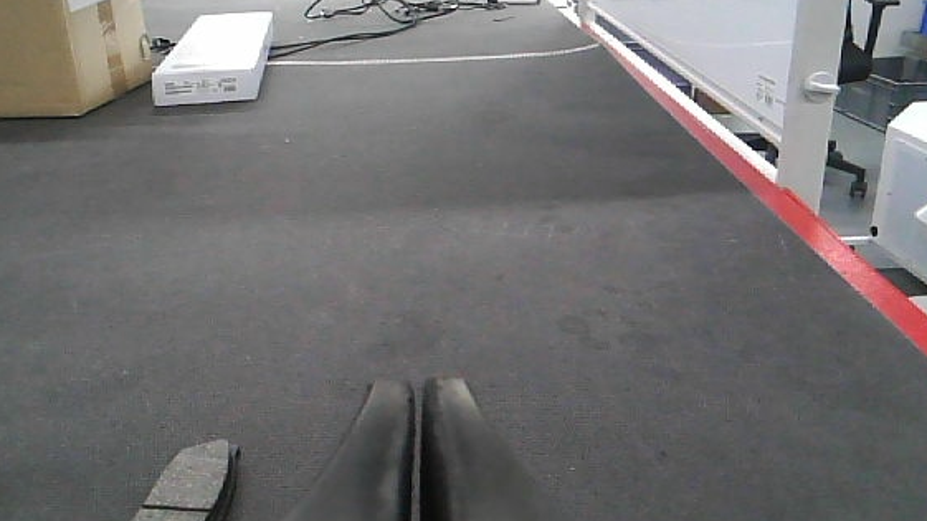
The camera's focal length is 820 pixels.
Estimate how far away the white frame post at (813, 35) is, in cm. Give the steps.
Physical size ≈ 3.9 cm
Endpoints: (794, 33), (841, 39)
Size in pixels = √((841 − 794)² + (39 − 33)²) = 47 px
Depth = focal length × physical size / size in pixels = 820 × 3.9 / 47 = 68.0 cm
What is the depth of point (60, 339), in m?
0.534
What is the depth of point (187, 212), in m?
0.747
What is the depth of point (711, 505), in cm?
36.7
